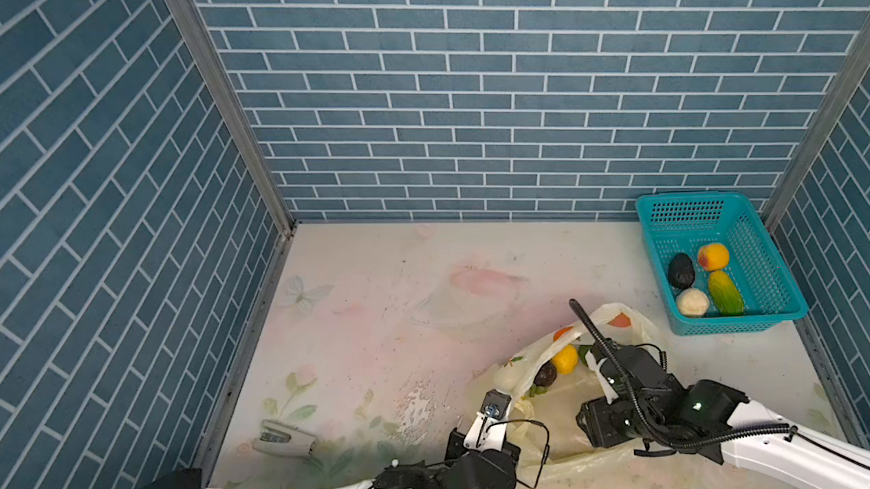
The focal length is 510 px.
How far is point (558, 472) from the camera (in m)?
0.738
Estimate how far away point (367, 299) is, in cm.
109.7
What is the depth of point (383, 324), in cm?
105.7
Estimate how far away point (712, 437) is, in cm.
55.5
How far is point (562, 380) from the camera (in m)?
0.953
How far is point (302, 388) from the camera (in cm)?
96.3
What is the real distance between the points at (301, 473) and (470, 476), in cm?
44.3
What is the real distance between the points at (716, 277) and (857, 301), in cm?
25.5
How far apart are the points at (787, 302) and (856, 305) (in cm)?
11.8
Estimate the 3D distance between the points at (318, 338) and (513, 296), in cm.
41.3
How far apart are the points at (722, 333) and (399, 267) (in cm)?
70.5
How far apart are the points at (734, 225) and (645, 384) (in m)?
0.700
